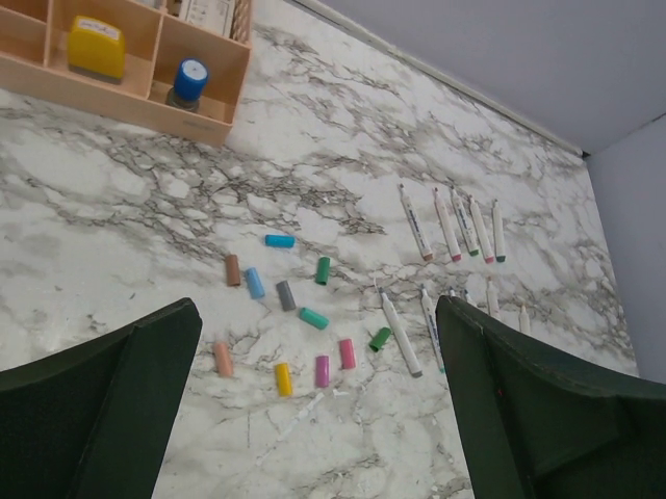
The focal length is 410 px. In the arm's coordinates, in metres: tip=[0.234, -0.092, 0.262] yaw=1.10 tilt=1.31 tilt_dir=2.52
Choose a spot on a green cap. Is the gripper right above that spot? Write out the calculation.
Green cap: at (382, 335)
Where the gripper would land: (187, 375)
Offset right in the image ~ 0.205 m
Offset up in the image ~ 0.053 m
Image right, in the arm's axes = (cos(yaw), sin(yaw)) = (cos(1.10), sin(1.10)) = (0.454, 0.891)
Image up, in the arm's axes = (-sin(yaw), cos(yaw)) = (-0.891, 0.454)
Move = offset right * image right + offset up * image up = 0.205 * (0.454, 0.891) + 0.053 * (-0.891, 0.454) = (0.046, 0.207) m
Target = tip + move = (0.234, -0.092) + (0.046, 0.207) = (0.280, 0.115) m
Length of the move = sqrt(0.046**2 + 0.207**2) = 0.212 m
Lined up (within 0.02 m)? 0.212 >= 0.02, so no
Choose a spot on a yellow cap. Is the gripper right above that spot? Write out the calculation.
Yellow cap: at (283, 376)
Where the gripper would land: (187, 375)
Offset right in the image ~ 0.087 m
Offset up in the image ~ 0.003 m
Image right, in the arm's axes = (cos(yaw), sin(yaw)) = (cos(1.10), sin(1.10)) = (0.454, 0.891)
Image up, in the arm's axes = (-sin(yaw), cos(yaw)) = (-0.891, 0.454)
Move = offset right * image right + offset up * image up = 0.087 * (0.454, 0.891) + 0.003 * (-0.891, 0.454) = (0.037, 0.079) m
Target = tip + move = (0.234, -0.092) + (0.037, 0.079) = (0.271, -0.013) m
Length of the move = sqrt(0.037**2 + 0.079**2) = 0.087 m
Lined up (within 0.02 m)? 0.087 >= 0.02, so no
